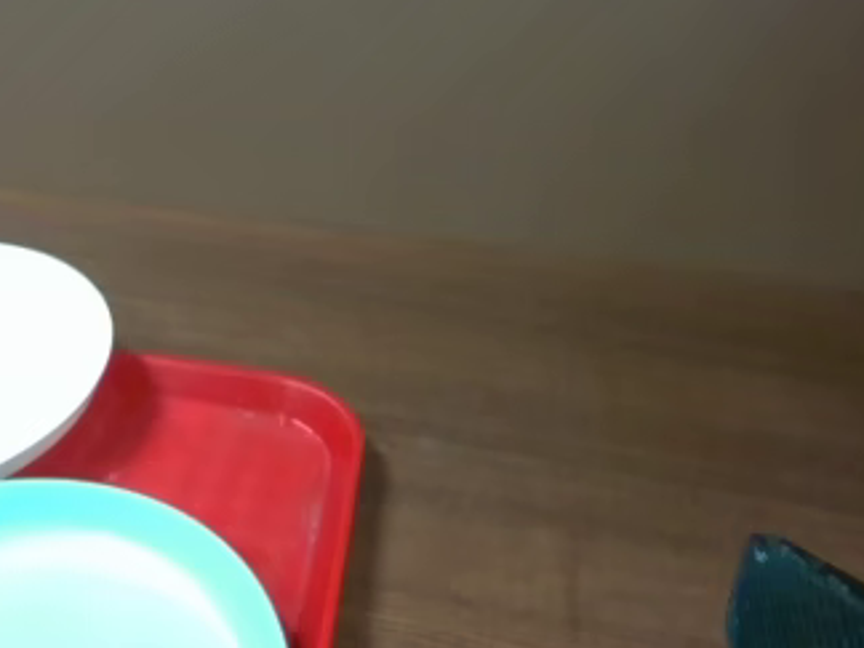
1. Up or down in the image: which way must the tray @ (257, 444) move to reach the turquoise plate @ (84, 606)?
Down
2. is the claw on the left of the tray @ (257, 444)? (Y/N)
N
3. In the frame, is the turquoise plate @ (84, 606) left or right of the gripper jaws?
Left
